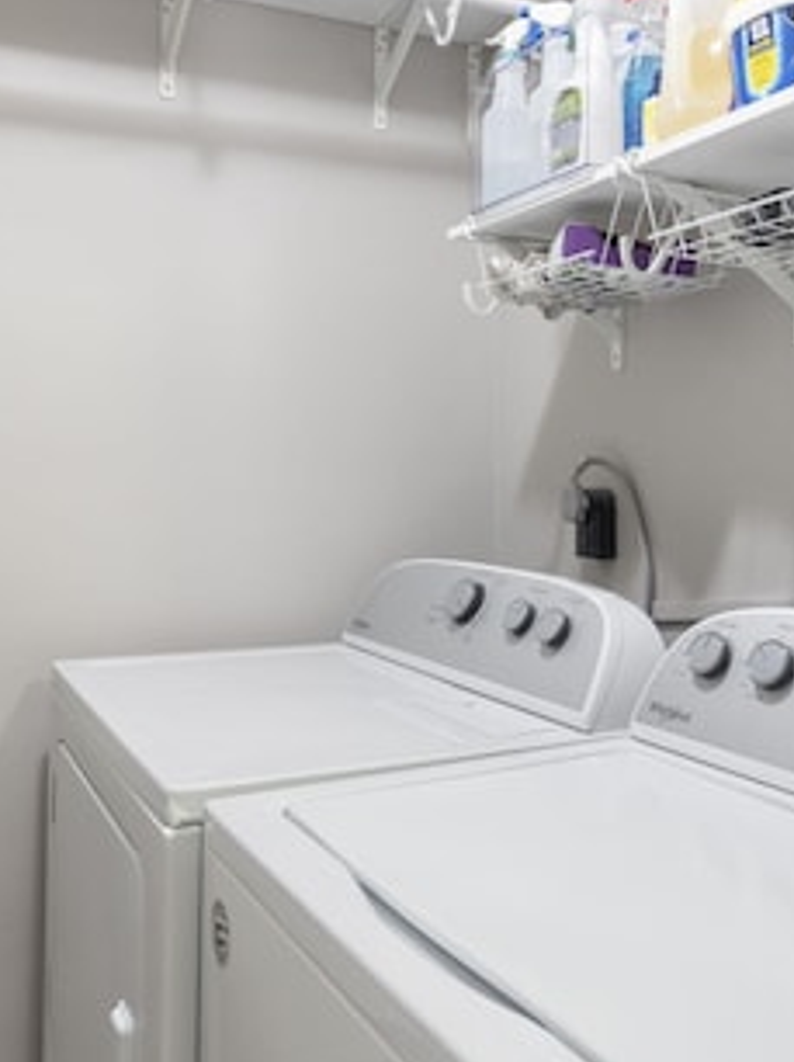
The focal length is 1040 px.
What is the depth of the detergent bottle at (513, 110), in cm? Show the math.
Endpoints: (511, 20), (511, 197)
Physical span ≈ 29.3 cm
Span in the image = 197 - 20 = 177 px
Distance from the camera = focal length · physical span / span in the image = 1040 · 29.3 / 177 = 172.2 cm
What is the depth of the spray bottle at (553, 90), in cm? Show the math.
Endpoints: (548, 4), (558, 173)
Physical span ≈ 26.3 cm
Span in the image = √((558 - 548)² + (173 - 4)²) = 169 px
Distance from the camera = focal length · physical span / span in the image = 1040 · 26.3 / 169 = 161.8 cm
